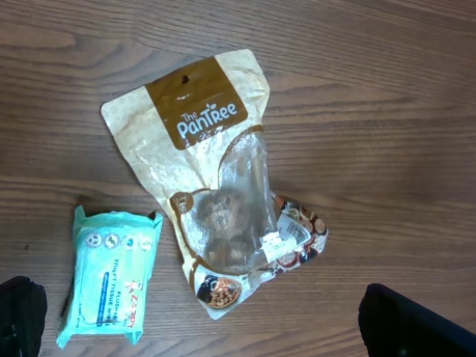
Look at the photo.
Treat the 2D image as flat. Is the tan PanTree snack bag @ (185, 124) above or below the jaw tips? In the 2D image, the tan PanTree snack bag @ (185, 124) is above the jaw tips.
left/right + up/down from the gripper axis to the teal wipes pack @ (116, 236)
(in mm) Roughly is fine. It's 72 millimetres to the left and 102 millimetres down.
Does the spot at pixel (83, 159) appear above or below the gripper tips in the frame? The spot at pixel (83, 159) appears above the gripper tips in the frame.
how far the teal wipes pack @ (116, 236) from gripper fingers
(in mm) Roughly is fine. I estimate 211 millimetres.
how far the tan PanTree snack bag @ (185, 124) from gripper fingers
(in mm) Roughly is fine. I estimate 206 millimetres.
